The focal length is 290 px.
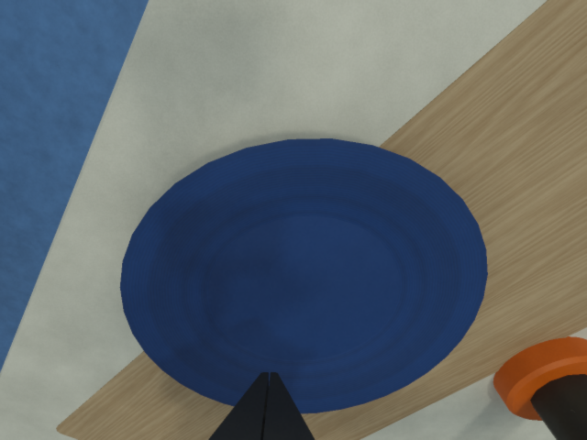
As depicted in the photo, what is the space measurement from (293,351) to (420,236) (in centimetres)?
13.4

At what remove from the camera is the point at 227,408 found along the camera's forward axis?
0.273m

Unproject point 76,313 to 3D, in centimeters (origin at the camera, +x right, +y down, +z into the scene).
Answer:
(-15.5, 6.7, 20.9)

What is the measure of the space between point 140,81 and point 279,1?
0.074 m

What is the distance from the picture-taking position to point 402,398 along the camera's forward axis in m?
0.277

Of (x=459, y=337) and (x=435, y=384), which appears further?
(x=435, y=384)

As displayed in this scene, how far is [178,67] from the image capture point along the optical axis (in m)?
0.138

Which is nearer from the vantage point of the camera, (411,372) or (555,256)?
(555,256)

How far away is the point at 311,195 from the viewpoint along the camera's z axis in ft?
0.529

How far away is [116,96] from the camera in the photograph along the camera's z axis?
0.468 feet

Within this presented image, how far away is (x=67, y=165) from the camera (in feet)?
3.413

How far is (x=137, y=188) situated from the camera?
0.544 feet

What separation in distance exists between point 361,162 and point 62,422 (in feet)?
1.158

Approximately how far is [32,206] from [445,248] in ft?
4.690

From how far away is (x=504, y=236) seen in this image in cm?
19.2

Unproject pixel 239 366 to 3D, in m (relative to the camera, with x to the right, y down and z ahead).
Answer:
(-0.042, 0.115, 0.229)

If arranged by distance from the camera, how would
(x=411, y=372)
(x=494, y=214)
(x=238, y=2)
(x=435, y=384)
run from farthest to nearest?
(x=435, y=384)
(x=411, y=372)
(x=494, y=214)
(x=238, y=2)
